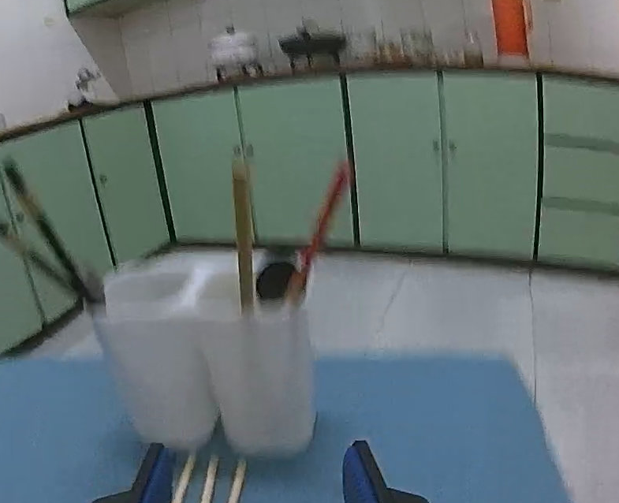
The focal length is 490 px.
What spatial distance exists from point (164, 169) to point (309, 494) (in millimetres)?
2163

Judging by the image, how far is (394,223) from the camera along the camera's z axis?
76.90 inches

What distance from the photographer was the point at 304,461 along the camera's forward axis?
318 millimetres

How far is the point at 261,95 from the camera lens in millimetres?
1950

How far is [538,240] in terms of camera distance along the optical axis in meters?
1.745

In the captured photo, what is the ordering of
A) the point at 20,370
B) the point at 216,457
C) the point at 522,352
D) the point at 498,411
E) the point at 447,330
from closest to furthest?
the point at 216,457 → the point at 498,411 → the point at 20,370 → the point at 522,352 → the point at 447,330

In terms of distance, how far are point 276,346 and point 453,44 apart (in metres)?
2.201

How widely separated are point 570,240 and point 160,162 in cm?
184.7

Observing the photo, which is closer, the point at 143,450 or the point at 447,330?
the point at 143,450

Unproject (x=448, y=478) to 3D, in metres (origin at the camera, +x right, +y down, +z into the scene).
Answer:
(0.097, 0.148, 0.291)

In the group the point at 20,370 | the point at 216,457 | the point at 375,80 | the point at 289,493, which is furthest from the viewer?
the point at 375,80

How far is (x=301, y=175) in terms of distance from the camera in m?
2.024

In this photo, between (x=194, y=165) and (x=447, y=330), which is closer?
(x=447, y=330)

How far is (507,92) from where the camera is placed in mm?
1594

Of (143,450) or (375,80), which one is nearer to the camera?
(143,450)

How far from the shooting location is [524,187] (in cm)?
169.6

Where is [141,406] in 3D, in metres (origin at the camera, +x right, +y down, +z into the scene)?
(-0.120, 0.110, 0.321)

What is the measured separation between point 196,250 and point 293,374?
6.972 feet

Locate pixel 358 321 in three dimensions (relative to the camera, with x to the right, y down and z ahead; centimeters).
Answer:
(15.8, 22.1, 154.3)

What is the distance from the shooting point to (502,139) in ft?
5.460

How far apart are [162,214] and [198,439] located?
209.5 centimetres

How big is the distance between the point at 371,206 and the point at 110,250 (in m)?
1.114

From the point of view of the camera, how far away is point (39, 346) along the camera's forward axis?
154.7 centimetres
